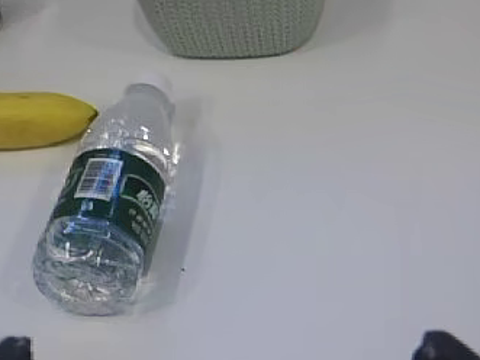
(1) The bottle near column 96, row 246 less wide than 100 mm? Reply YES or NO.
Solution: YES.
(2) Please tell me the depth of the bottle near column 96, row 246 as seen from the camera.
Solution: Around 387 mm.
